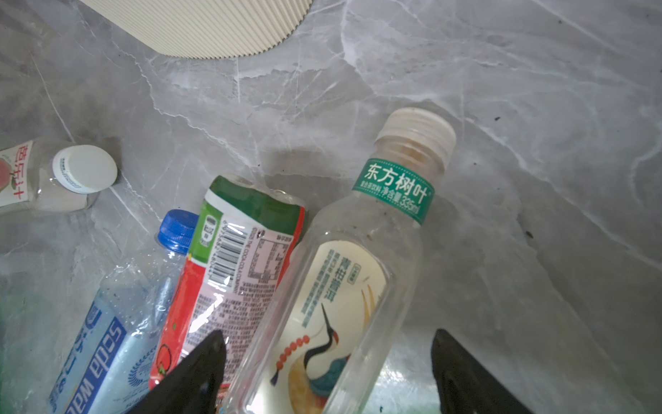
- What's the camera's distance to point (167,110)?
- It's roughly 227 mm from the lens.
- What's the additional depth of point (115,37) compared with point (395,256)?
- Point (115,37) sits 155 mm further back.
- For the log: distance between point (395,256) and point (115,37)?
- That's roughly 367 mm.
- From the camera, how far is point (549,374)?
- It's roughly 128 mm from the lens.
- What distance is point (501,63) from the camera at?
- 150 mm, roughly.
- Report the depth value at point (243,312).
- Around 126 mm.
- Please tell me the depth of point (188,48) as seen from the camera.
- The depth is 207 mm.
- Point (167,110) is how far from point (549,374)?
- Straight line: 332 mm.
